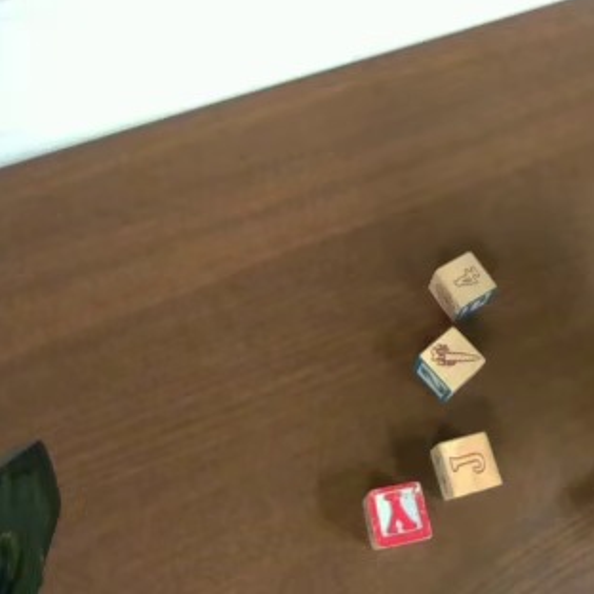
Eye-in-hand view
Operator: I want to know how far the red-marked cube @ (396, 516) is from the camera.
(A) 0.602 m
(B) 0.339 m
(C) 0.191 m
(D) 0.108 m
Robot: B
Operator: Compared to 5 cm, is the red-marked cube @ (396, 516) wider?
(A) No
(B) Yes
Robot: A
